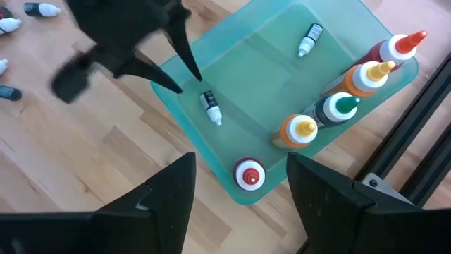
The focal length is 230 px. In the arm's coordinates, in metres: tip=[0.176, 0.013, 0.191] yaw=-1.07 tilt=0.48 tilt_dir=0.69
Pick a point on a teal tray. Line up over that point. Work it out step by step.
Teal tray: pixel (265, 83)
Where the gripper would land: (247, 155)
Gap right in the picture ≈ 0.026 m
Gap up in the picture ≈ 0.102 m
Picture right, in the arm's axes = (cos(yaw), sin(yaw)) = (cos(-1.07), sin(-1.07)) = (0.480, -0.877)
Picture up, in the arm's axes = (-sin(yaw), cos(yaw)) = (0.877, 0.480)
Move = gap right · picture right + gap up · picture up = 0.026 · (0.480, -0.877) + 0.102 · (0.877, 0.480) = (0.102, 0.026) m
Target = tip + move = (0.176, 0.013) + (0.102, 0.026) = (0.278, 0.039) m
Length of the move = √(0.102² + 0.026²) = 0.105 m
Lined up before the move (within 0.02 m)? 0.105 ≥ 0.02, so no
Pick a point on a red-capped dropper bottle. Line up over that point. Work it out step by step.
Red-capped dropper bottle: pixel (395, 49)
Where the gripper would land: (247, 155)
Gap right in the picture ≈ 0.149 m
Gap up in the picture ≈ 0.107 m
Picture right, in the arm's axes = (cos(yaw), sin(yaw)) = (cos(-1.07), sin(-1.07)) = (0.480, -0.877)
Picture up, in the arm's axes = (-sin(yaw), cos(yaw)) = (0.877, 0.480)
Move = gap right · picture right + gap up · picture up = 0.149 · (0.480, -0.877) + 0.107 · (0.877, 0.480) = (0.165, -0.079) m
Target = tip + move = (0.176, 0.013) + (0.165, -0.079) = (0.341, -0.066) m
Length of the move = √(0.165² + (-0.079)²) = 0.183 m
Lined up before the move (within 0.02 m)? 0.183 ≥ 0.02, so no
